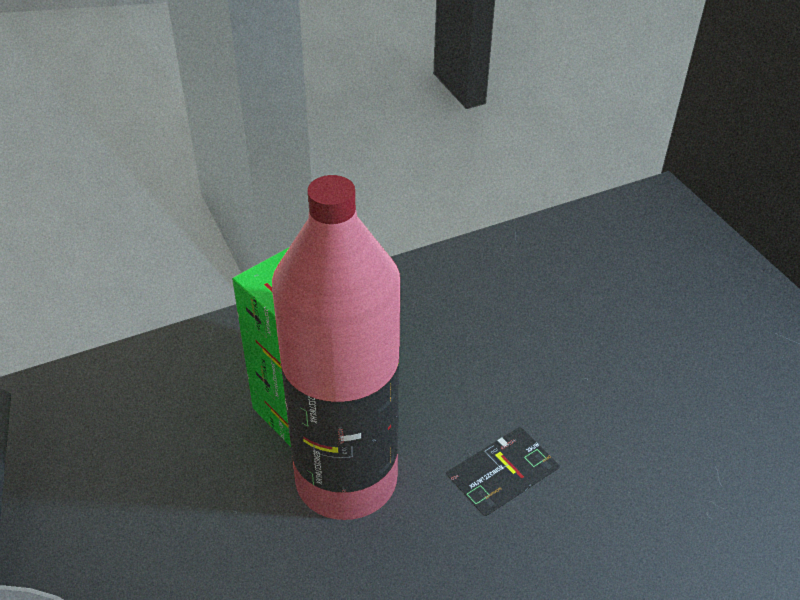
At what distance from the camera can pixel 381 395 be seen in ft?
2.22

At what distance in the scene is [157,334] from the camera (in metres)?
0.92

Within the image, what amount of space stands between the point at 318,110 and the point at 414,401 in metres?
2.14

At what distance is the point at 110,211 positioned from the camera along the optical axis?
2521 mm

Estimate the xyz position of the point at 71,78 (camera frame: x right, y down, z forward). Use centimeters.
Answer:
(-105.6, -71.2, 299.2)

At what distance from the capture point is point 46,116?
283.8 cm

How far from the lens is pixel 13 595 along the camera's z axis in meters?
0.68

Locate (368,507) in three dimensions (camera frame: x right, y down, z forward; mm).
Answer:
(-26, 171, 767)

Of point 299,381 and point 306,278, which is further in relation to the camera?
point 299,381

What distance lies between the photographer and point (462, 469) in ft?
2.65

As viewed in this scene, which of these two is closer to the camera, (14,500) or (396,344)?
(396,344)

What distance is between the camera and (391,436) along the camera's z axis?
729mm

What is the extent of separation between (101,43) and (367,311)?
2862 millimetres

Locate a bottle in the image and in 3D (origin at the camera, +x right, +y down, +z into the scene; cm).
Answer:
[339, 356], at (-4.1, 3.8, 62.8)

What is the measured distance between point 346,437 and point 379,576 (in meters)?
0.13

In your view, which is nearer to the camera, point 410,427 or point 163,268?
point 410,427

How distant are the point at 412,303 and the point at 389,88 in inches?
83.84

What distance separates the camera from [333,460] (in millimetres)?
713
